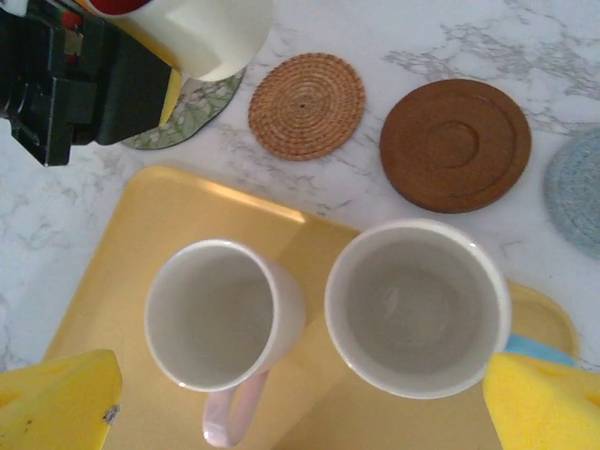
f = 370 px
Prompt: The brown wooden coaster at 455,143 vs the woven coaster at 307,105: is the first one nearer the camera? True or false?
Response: True.

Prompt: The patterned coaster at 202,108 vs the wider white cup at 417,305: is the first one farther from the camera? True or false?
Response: True.

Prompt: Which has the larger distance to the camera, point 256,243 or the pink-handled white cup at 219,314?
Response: Point 256,243.

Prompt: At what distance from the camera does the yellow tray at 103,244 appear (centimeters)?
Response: About 34.5 centimeters.

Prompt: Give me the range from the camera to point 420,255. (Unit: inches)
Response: About 8.8 inches.

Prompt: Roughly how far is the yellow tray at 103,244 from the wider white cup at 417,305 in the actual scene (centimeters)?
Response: About 28.4 centimeters.

